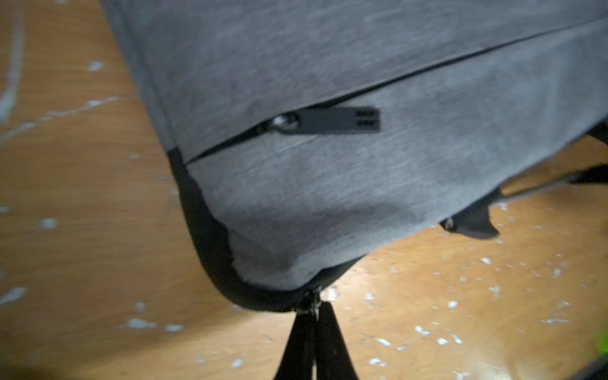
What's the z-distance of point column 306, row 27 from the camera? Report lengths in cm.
8 centimetres
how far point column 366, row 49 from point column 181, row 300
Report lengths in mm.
144 millimetres
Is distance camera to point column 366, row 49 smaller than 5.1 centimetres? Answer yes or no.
no
